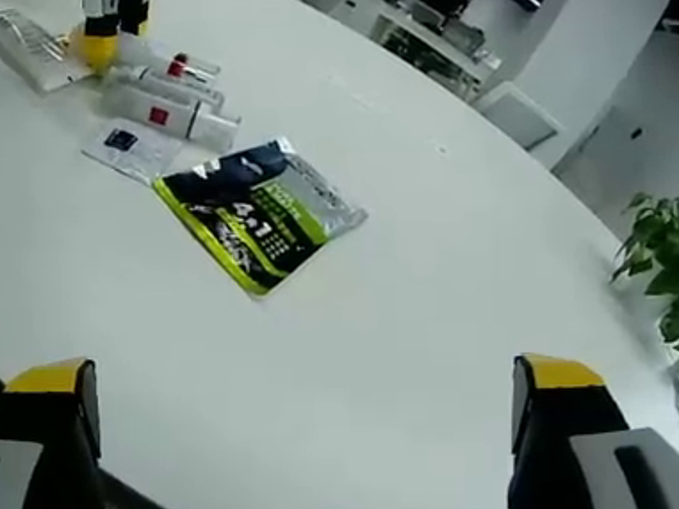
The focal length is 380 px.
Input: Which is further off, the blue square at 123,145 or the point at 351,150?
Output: the point at 351,150
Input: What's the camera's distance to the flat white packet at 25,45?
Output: 22.1 centimeters
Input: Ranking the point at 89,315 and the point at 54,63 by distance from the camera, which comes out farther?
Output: the point at 54,63
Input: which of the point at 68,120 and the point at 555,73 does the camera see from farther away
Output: the point at 555,73
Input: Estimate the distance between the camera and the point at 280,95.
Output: 44.4 centimeters
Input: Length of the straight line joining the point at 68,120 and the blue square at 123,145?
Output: 5.9 centimeters
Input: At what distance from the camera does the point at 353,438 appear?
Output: 20.6 centimeters
